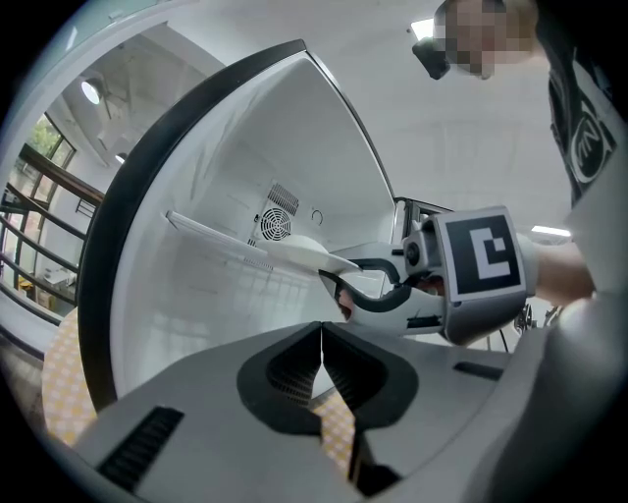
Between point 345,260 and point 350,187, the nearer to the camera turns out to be point 345,260.
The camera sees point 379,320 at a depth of 0.086 metres.
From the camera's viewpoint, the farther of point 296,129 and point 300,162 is point 300,162.
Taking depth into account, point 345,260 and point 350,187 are 0.254 metres apart.
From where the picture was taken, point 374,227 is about 0.372 metres away.
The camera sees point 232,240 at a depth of 0.116 metres.
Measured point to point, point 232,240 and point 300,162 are 0.262 metres apart.
